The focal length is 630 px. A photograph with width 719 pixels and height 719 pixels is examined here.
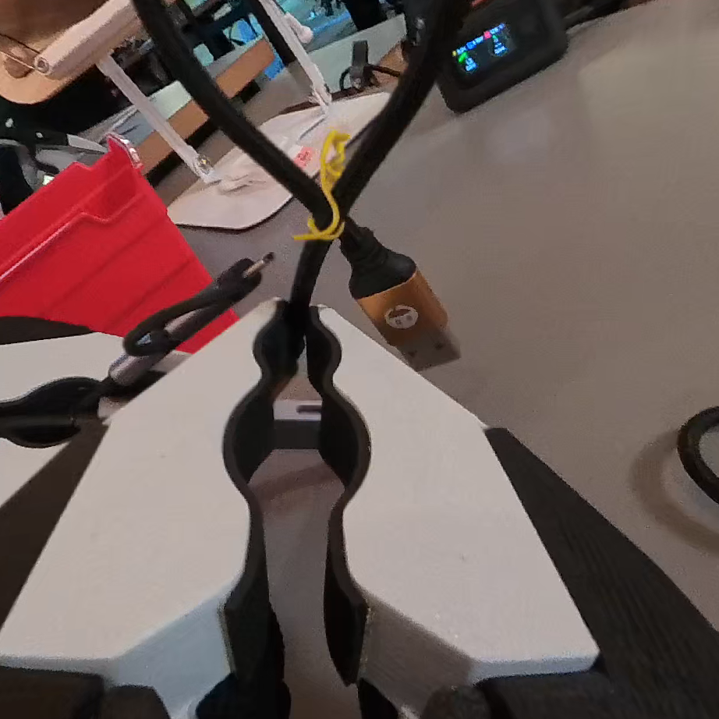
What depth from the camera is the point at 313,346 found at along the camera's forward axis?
12.4 centimetres

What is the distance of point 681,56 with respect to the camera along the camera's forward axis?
318mm

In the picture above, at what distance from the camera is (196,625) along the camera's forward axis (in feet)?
0.218

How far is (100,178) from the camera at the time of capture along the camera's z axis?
46.7 centimetres

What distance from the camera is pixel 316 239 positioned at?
4.65 inches

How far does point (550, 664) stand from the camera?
0.217ft

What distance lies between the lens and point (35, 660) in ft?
0.200
